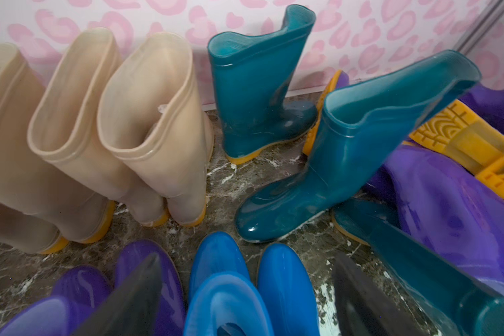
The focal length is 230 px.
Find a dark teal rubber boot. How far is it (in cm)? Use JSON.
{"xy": [375, 110], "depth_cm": 19.5}
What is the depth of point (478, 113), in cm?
54.8
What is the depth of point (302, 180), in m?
0.350
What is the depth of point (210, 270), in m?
0.336
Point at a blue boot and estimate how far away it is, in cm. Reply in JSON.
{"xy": [285, 287], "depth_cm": 31.6}
